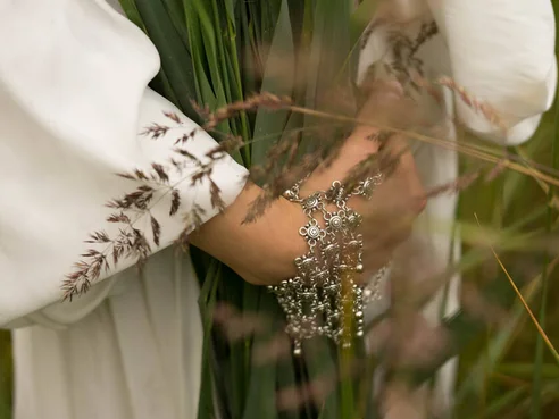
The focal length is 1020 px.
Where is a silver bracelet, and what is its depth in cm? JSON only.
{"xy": [327, 268], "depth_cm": 66.1}
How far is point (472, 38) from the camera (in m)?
0.652
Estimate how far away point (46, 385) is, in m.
0.758
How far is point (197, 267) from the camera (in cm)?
69.4
